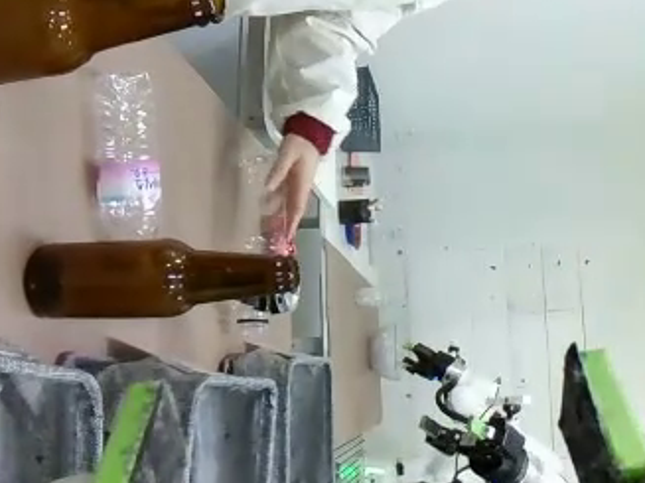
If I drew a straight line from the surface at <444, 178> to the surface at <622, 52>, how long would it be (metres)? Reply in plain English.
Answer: About 1.30 m, straight-line.
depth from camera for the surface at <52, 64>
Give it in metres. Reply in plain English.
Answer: Depth: 0.34 m.
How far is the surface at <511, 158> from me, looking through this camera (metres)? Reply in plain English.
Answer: Somewhere near 3.71 m.
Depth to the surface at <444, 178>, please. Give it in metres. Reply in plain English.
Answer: Depth: 3.81 m.
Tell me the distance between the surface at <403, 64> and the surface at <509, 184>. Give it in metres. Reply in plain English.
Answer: Best guess: 1.00 m.
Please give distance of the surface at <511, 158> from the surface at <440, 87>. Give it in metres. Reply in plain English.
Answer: Somewhere around 0.67 m.
